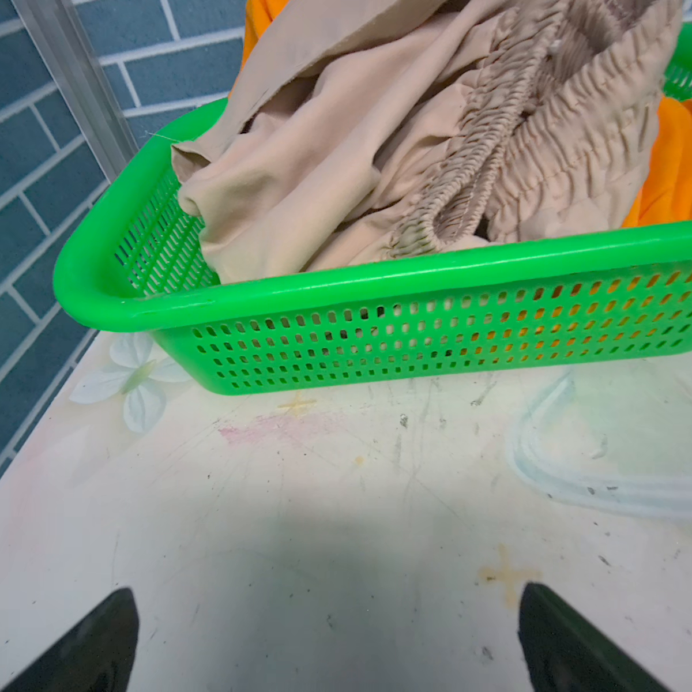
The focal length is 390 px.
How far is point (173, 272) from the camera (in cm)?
28.1
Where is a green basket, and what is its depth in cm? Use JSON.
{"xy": [631, 292], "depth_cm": 17.2}
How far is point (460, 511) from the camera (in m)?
0.18
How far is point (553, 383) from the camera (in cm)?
21.9
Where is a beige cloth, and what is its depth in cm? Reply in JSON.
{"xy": [388, 147], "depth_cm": 20.9}
